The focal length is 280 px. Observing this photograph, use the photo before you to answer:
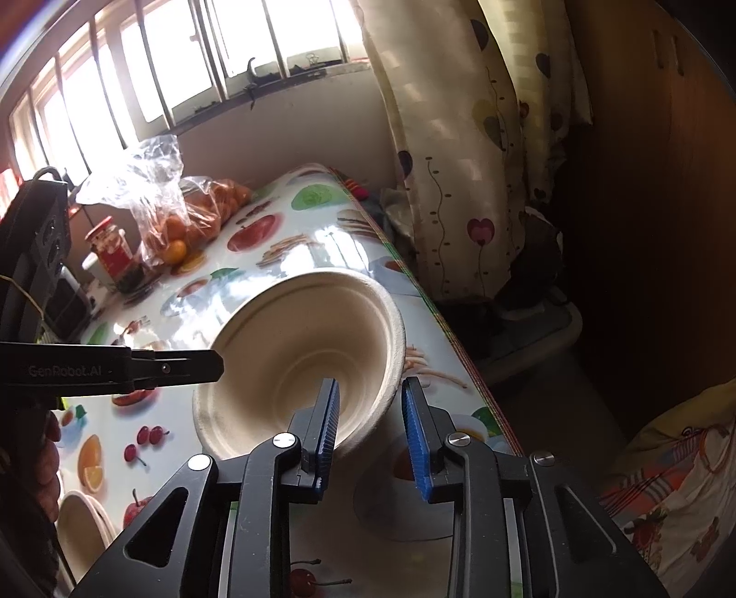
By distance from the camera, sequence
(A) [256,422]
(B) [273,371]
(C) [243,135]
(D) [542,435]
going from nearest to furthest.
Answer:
(A) [256,422], (B) [273,371], (C) [243,135], (D) [542,435]

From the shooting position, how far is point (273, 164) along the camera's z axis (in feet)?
1.777

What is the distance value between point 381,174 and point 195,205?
428 mm

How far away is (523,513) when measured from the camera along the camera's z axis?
0.055m

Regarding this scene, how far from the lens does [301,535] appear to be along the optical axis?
0.118 m

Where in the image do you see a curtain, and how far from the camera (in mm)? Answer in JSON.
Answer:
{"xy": [460, 161], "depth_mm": 335}

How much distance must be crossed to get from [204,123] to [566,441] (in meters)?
1.177

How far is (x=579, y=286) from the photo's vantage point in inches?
24.68

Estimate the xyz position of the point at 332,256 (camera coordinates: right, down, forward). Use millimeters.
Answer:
(-34, -56, 274)

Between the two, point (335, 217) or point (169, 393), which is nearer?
point (169, 393)

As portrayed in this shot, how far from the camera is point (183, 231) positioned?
36.1cm

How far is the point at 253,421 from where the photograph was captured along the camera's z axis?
5.98 inches

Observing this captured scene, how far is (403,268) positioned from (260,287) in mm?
146

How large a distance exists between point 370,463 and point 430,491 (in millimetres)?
85

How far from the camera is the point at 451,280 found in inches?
17.09

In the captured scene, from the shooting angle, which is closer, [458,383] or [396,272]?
[458,383]

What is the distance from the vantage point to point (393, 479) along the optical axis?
0.433 feet

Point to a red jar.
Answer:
(112, 249)

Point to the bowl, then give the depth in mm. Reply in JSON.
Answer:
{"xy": [294, 350], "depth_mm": 189}

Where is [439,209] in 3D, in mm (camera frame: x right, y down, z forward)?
(106, -151, 388)
